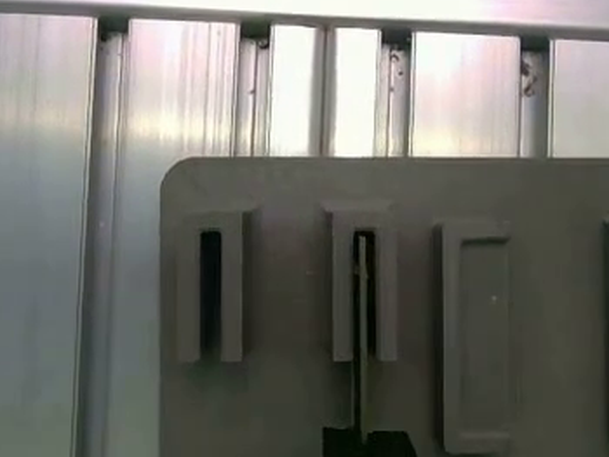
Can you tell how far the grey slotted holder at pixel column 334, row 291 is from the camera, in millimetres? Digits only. 171
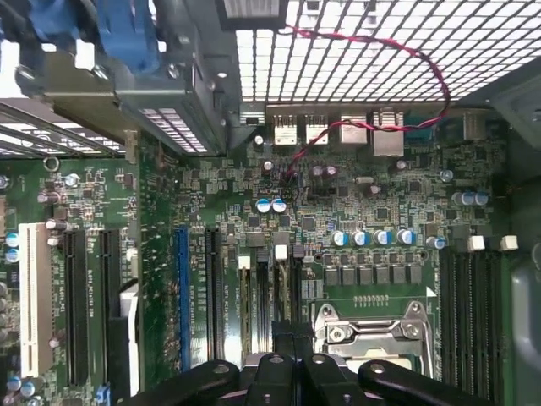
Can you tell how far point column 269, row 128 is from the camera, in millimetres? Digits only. 199
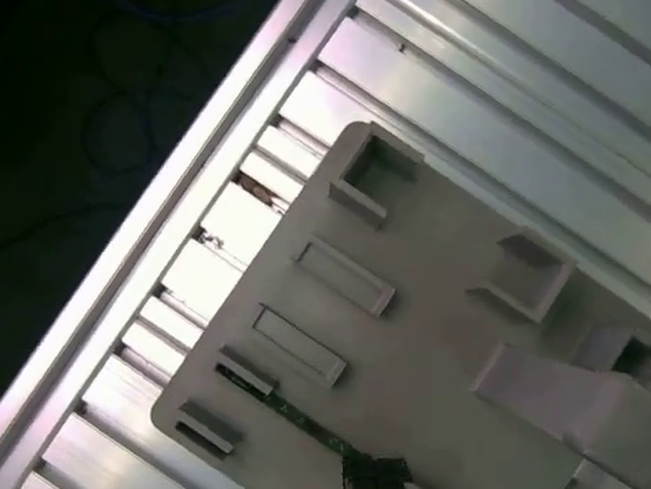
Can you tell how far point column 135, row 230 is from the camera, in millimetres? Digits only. 315
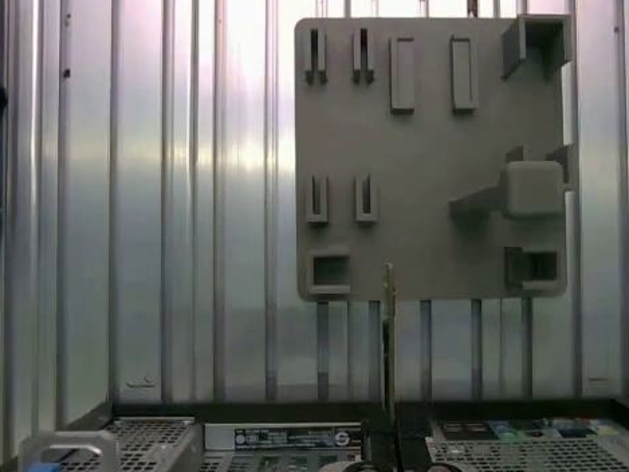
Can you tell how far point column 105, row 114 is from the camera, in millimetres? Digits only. 422
